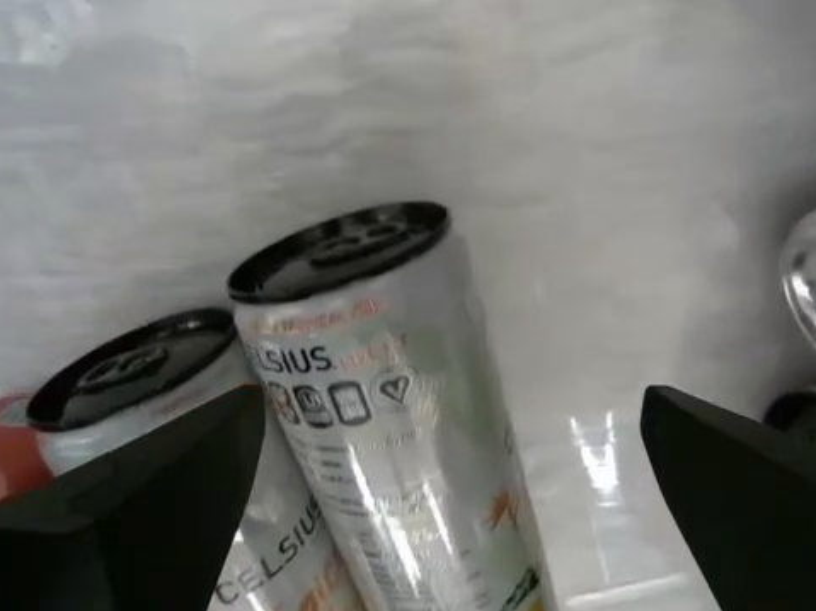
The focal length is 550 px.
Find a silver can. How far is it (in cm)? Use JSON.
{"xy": [385, 424], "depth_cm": 11.7}
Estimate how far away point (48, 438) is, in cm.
12.7
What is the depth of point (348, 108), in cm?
14.3
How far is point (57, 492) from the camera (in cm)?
6.4
